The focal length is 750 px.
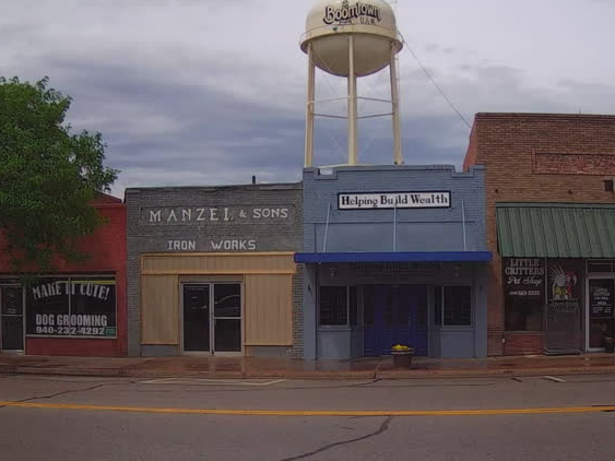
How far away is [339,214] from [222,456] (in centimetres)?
1174

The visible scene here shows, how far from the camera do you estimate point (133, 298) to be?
67.1 ft

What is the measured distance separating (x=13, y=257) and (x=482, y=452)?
1512 centimetres

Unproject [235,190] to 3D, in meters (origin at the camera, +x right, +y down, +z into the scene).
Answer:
(-1.93, -1.07, 20.17)

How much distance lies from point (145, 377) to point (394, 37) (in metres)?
13.1

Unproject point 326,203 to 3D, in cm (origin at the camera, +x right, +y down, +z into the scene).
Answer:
(49, -70, 1957)

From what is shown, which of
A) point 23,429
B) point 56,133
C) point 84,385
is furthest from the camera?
point 56,133

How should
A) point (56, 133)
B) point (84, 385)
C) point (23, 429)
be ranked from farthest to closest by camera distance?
point (56, 133), point (84, 385), point (23, 429)

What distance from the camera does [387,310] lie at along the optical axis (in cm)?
1960

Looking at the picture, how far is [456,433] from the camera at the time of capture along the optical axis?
9279 mm

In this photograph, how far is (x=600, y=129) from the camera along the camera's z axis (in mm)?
19443

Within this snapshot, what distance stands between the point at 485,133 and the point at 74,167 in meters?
10.4

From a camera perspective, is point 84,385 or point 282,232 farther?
point 282,232

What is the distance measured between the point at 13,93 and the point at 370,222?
30.6 feet

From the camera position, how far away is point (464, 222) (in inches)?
751

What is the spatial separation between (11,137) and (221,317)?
6.88m

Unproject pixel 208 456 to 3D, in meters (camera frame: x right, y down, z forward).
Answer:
(-1.10, 2.50, 8.29)

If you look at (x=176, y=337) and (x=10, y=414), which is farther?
(x=176, y=337)

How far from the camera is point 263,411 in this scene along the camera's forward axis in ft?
37.3

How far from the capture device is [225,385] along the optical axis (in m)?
15.2

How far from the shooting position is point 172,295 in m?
20.3

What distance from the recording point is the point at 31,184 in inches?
695

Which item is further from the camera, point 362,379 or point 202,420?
point 362,379
